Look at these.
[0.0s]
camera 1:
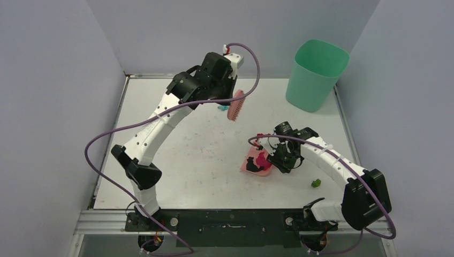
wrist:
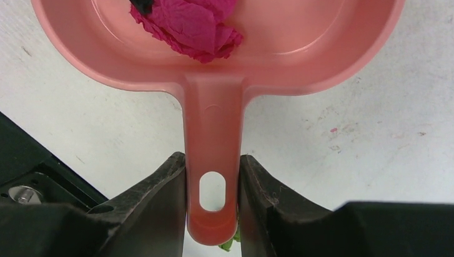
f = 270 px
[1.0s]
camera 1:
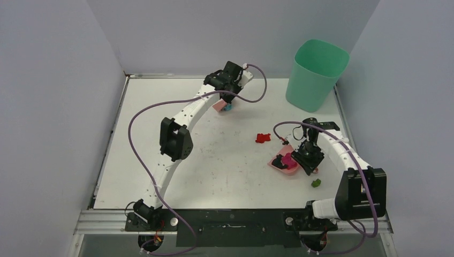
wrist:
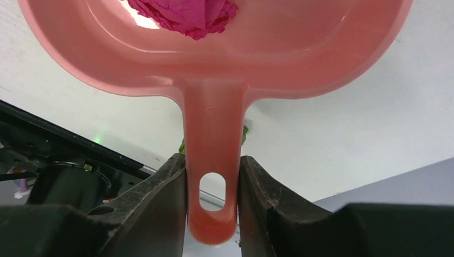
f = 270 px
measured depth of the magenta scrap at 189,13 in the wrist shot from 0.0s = 0.11m
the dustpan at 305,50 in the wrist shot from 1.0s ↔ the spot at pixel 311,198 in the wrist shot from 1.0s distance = 0.25m
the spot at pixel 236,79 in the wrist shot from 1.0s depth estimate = 0.11m
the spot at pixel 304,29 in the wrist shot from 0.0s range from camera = 0.14m
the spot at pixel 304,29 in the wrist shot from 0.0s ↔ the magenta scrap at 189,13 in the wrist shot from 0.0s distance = 0.06m
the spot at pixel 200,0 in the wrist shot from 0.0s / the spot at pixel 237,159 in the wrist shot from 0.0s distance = 0.07m
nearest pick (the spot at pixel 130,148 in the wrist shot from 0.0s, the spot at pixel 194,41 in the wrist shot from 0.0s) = the spot at pixel 194,41 in the wrist shot from 0.0s
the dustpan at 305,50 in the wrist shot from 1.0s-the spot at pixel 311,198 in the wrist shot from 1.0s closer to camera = the dustpan at 305,50 in the wrist shot from 1.0s
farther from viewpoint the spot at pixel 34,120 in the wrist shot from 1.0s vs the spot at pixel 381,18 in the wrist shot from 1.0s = the spot at pixel 34,120 in the wrist shot from 1.0s
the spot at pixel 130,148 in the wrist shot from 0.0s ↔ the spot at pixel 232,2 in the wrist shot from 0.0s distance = 0.15m
